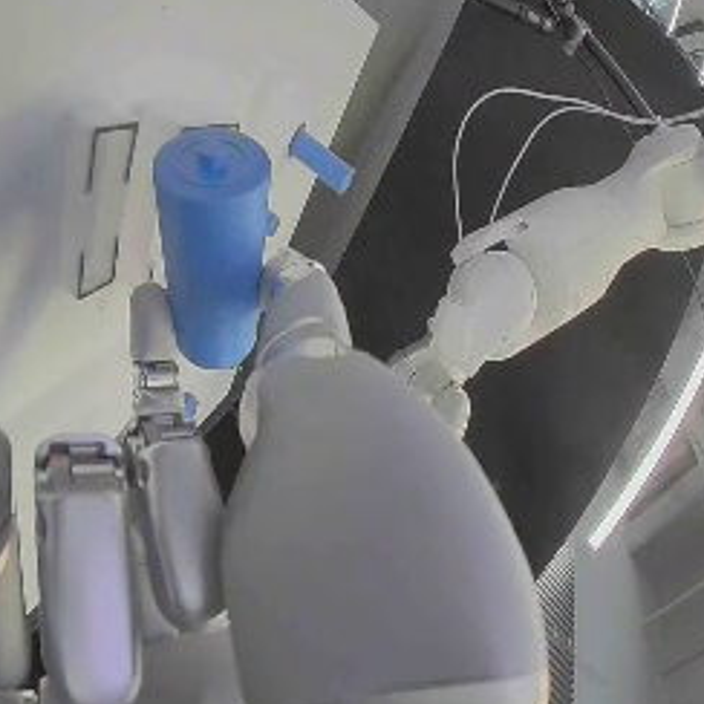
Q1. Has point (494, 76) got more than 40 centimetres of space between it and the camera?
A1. Yes.

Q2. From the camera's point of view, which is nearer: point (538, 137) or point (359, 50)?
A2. point (359, 50)

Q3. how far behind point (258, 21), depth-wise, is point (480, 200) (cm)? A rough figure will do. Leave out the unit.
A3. 55

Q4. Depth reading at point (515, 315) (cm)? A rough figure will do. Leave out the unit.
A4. 39

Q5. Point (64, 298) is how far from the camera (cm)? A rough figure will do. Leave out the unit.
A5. 12

